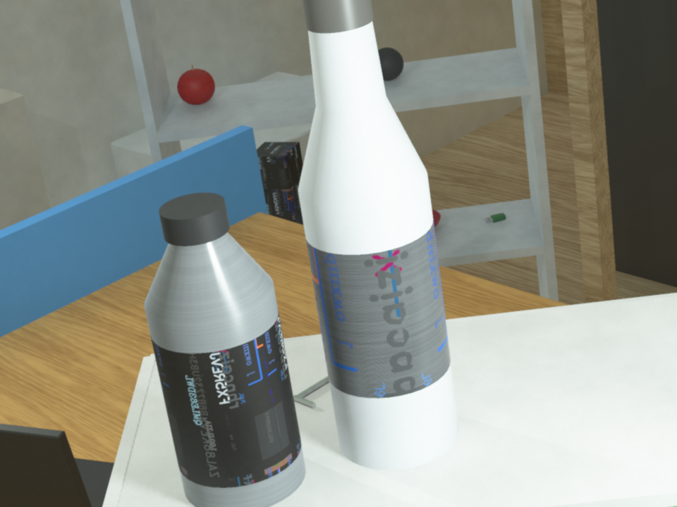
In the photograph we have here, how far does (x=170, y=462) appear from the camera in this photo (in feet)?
2.519

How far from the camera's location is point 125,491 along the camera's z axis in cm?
74.8

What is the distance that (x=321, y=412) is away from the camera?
2.599ft

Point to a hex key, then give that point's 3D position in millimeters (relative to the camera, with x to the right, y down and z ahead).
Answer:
(309,391), at (-15, 73, 810)

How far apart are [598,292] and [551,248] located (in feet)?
2.660

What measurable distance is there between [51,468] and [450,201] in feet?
10.540

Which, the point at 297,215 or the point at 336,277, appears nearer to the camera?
the point at 336,277

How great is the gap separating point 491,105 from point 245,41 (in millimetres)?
1037

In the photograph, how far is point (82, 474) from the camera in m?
1.371

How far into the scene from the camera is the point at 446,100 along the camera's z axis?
7.873ft

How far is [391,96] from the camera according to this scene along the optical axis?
2.431 meters

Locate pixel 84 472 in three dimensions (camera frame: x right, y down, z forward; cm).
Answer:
(-22.8, 19.7, 137.4)

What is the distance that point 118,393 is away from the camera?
5.006ft

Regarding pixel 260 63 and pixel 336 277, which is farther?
pixel 260 63

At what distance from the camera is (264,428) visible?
2.310ft

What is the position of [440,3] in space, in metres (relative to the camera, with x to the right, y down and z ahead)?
(0.296, -0.726, 4.437)

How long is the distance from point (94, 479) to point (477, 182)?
9.886ft

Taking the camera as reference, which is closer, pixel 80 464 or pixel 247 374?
pixel 247 374
